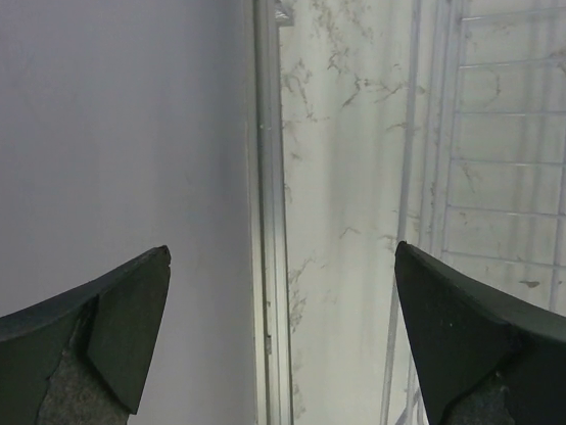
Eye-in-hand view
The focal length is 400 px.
Measured from the camera, the spot at <425, 2> is 10.9 in away.
The picture puts the spot at <254, 194> at a depth of 14.1 in.
Measured from the camera, the spot at <121, 237> is 9.7 in away.
The depth of the spot at <207, 42> is 12.9 in.
The depth of the spot at <229, 13> is 14.0 in.
